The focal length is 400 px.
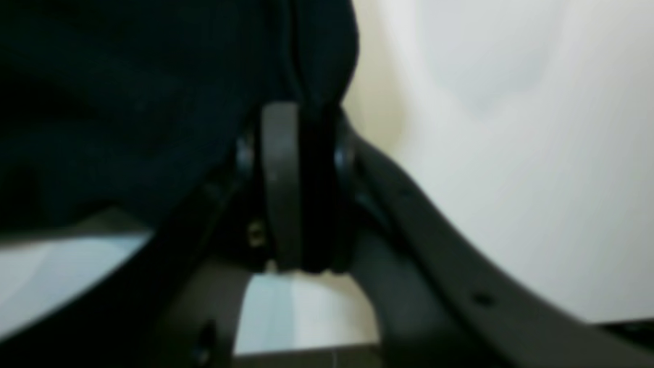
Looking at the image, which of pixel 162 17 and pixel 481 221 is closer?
pixel 162 17

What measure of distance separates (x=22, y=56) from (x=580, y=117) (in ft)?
0.70

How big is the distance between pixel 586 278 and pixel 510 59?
0.10 metres

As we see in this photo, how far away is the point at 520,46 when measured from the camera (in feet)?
0.54

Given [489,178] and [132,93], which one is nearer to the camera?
[132,93]

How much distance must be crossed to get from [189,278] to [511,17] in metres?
0.16

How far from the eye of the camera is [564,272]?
17.8 centimetres

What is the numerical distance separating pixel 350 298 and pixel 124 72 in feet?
0.38

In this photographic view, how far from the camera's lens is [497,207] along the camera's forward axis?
0.17 m

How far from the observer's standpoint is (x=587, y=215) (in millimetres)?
179

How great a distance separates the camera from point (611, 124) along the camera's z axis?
0.586 ft

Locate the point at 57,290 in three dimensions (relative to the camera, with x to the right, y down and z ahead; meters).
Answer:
(-0.091, 0.036, 0.131)

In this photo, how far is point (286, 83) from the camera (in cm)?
13.2

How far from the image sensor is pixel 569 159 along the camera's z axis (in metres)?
0.17

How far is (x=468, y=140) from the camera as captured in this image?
0.16m

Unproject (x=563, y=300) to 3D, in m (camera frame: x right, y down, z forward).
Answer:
(0.102, 0.050, 0.179)

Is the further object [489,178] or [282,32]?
[489,178]

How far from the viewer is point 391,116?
0.503 feet

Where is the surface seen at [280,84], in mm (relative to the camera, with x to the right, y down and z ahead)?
(-16, -34, 132)

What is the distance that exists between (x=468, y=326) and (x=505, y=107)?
13.4 centimetres

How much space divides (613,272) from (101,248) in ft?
0.69
